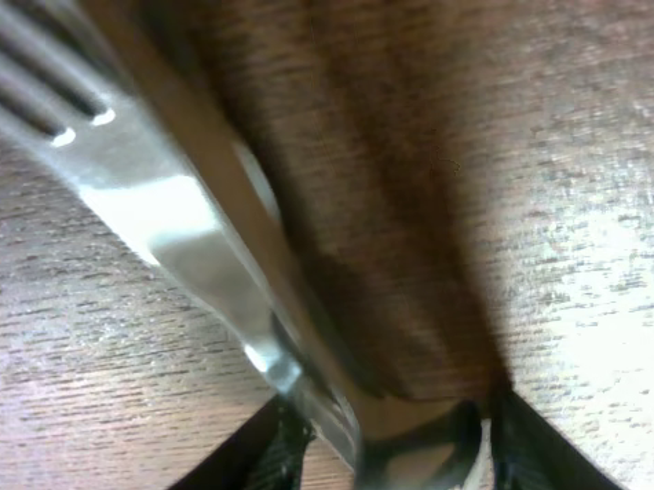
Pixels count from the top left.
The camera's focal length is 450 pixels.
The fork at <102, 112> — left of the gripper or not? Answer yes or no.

yes

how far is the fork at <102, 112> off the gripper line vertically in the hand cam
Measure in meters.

up by 0.062 metres

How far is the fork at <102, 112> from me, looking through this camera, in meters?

approximately 0.061 metres

